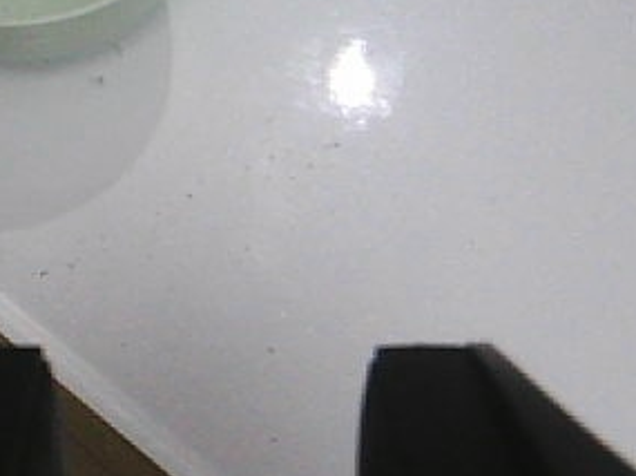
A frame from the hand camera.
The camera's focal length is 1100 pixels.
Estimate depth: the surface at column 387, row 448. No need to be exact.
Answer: 101mm
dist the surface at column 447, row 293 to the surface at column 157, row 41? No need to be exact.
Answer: 142mm
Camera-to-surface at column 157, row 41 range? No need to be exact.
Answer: 411mm
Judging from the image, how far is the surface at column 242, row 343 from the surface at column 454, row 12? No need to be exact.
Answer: 160mm
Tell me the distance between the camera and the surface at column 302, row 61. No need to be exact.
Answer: 415mm
